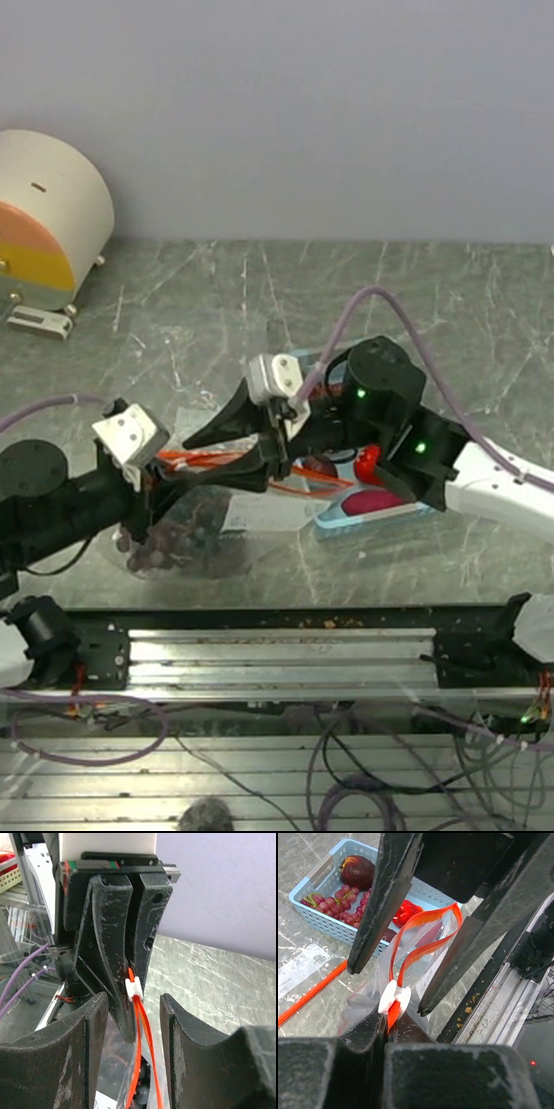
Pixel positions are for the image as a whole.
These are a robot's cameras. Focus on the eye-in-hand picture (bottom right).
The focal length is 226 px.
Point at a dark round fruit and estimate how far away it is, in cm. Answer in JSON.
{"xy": [357, 870], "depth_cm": 47.4}
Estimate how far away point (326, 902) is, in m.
0.44
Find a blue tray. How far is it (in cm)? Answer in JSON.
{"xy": [322, 881], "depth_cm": 46.9}
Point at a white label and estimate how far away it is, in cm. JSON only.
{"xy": [293, 971], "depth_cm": 43.4}
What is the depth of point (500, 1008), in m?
0.45
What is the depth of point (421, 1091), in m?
0.03
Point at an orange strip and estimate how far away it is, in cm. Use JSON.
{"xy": [299, 1002], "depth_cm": 40.4}
